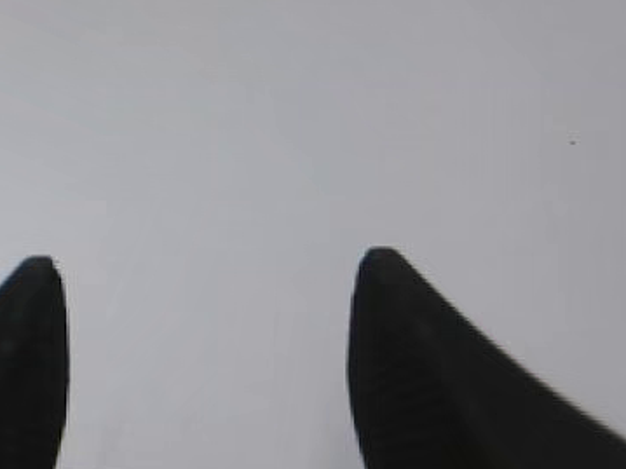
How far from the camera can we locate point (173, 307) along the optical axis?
339 mm

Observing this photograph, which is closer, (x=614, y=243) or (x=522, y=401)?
(x=522, y=401)

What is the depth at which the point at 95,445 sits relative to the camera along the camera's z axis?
31.5 centimetres

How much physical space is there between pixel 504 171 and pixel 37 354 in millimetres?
308

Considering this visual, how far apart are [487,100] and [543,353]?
11.6 cm

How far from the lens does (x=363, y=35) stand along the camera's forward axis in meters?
0.41

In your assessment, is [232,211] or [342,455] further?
[232,211]

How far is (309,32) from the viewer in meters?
0.40

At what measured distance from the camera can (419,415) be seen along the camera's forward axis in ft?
0.31

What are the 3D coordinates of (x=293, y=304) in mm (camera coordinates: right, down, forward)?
(-8, 27, 346)

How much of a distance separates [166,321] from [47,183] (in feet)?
0.26

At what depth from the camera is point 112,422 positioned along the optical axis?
31.9 centimetres

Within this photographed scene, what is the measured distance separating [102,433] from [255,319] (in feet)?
0.23

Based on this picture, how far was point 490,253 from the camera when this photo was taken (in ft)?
1.20

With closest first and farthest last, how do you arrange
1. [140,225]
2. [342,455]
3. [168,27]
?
[342,455], [140,225], [168,27]

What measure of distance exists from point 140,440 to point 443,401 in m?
0.25

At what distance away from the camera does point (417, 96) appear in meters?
0.39

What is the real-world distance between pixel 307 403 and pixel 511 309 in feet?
0.30

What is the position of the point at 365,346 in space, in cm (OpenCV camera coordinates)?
(0.7, 1.4, 11.5)

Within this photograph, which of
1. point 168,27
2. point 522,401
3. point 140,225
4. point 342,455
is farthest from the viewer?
point 168,27

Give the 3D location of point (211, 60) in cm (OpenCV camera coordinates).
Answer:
(-4.7, -8.1, 39.0)

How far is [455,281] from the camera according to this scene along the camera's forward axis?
0.36m

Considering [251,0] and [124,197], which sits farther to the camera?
[251,0]
